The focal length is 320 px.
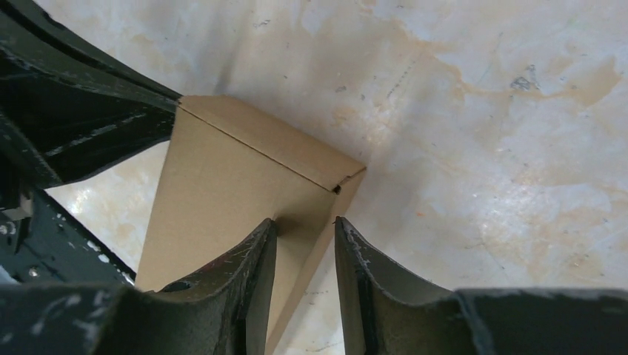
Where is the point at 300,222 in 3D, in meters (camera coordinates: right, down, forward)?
(-0.006, 0.019, 0.144)

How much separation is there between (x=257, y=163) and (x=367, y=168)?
0.214 ft

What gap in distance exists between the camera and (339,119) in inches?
7.10

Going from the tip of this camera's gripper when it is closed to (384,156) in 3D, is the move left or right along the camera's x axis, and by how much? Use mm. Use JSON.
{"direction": "right", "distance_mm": 42}

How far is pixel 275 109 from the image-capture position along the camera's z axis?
0.194 meters

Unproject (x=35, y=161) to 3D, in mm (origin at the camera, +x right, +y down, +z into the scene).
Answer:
(-124, -8, 141)

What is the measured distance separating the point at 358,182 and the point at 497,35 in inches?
3.75

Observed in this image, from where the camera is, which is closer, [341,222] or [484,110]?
[341,222]

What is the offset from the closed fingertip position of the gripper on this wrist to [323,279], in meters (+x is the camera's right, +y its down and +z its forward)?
(0.010, 0.044, 0.056)

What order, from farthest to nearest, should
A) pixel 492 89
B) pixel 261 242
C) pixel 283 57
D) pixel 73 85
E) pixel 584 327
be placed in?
pixel 283 57, pixel 492 89, pixel 73 85, pixel 261 242, pixel 584 327

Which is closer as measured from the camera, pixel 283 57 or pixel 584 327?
pixel 584 327

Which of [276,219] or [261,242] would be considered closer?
[261,242]

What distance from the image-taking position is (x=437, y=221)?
17.1 cm

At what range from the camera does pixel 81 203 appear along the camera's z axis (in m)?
0.284

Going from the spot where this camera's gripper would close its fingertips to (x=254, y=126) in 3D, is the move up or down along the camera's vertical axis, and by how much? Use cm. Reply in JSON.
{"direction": "up", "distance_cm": 4.7}

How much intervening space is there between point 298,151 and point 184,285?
92mm

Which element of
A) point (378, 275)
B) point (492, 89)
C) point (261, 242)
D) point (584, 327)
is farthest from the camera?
point (492, 89)

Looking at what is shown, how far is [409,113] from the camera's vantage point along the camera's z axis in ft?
0.544

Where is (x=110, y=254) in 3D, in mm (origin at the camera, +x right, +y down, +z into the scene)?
(-182, 67, 284)

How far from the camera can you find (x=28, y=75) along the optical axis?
0.119 m

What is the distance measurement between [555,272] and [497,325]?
0.162 m

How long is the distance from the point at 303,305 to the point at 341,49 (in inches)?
6.40

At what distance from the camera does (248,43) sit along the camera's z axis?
19.2cm

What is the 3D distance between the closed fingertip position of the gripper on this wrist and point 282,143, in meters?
0.041

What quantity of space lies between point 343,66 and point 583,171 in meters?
0.124

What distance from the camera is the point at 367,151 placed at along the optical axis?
0.178m

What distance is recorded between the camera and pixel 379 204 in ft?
0.595
